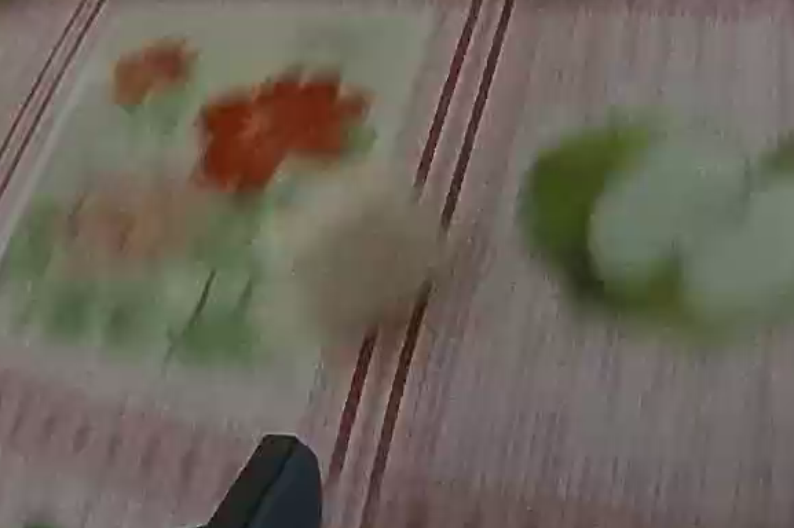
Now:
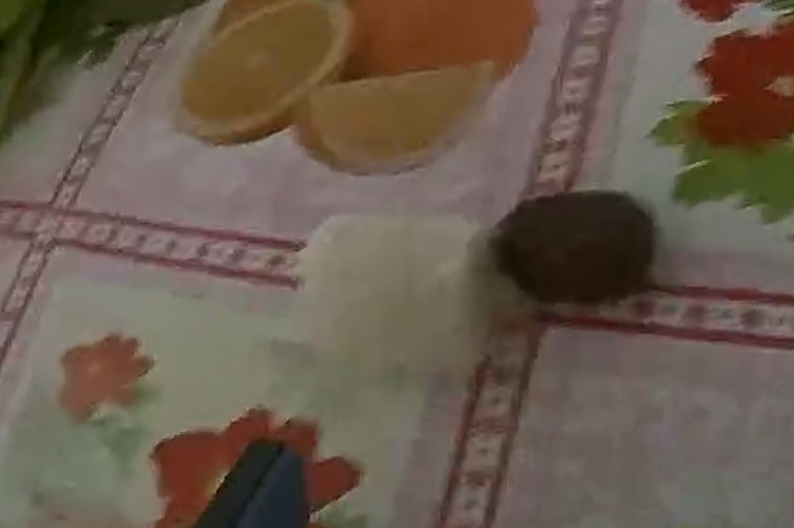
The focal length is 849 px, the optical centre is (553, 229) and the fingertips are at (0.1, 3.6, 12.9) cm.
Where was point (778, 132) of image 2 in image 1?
out of view
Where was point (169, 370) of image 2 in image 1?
[212, 58]
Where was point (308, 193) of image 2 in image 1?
out of view
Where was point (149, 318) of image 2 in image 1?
[195, 22]
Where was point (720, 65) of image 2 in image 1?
out of view
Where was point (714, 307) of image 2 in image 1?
out of view
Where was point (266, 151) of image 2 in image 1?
out of view
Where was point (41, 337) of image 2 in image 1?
[94, 58]
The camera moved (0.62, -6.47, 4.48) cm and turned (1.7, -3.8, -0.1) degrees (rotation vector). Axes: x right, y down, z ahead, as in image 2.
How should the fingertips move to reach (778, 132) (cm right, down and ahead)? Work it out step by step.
In image 1: out of view, so can't triangulate
Depth by eye ≈ 15.9 cm
Right of the camera = (x − centre x) × depth / focal length = (778 − 553) × 15.9 / 849 = 4.2 cm
Down from the camera = (y − centre y) × depth / focal length = (132 − 229) × 15.9 / 849 = -1.8 cm
Offset = (right, down, depth) − fingertips = (4.2, -1.8, 15.9) − (0.1, 3.6, 12.9) = (4.1, -5.4, 3.0) cm
Between the fingers? no
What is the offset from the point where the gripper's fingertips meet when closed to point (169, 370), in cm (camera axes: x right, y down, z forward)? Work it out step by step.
In image 1: (212, 58)
Lens distortion: too large to triangulate
Depth by eye ≈ 15.6 cm
Right of the camera ≈ -7.7 cm
Down from the camera ≈ 2.8 cm
Offset = (right, down, depth) − fingertips = (-7.7, 2.8, 15.6) − (0.1, 3.6, 12.9) = (-7.8, -0.8, 2.7) cm
Between the fingers? no
